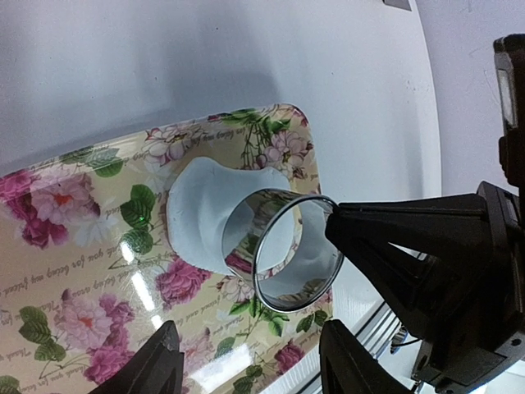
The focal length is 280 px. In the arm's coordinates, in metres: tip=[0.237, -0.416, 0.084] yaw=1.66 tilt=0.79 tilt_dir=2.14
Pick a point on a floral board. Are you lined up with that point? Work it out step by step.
Floral board: pixel (93, 277)
Where the gripper would land if lowered vertically: (169, 273)
Offset right in the image ~ -0.043 m
Offset up in the image ~ 0.006 m
Image right, in the arm's axes = (cos(yaw), sin(yaw)) = (cos(1.66), sin(1.66)) = (-0.089, 0.996)
Image up, in the arm's axes = (-sin(yaw), cos(yaw)) = (-0.996, -0.089)
Move = offset right * image right + offset up * image up = -0.043 * (-0.089, 0.996) + 0.006 * (-0.996, -0.089) = (-0.002, -0.043) m
Goal = tip + move = (0.237, -0.416) + (-0.002, -0.043) = (0.235, -0.459) m
Length of the move = sqrt((-0.002)**2 + (-0.043)**2) = 0.043 m
Lined up (within 0.02 m)? 0.043 >= 0.02, so no
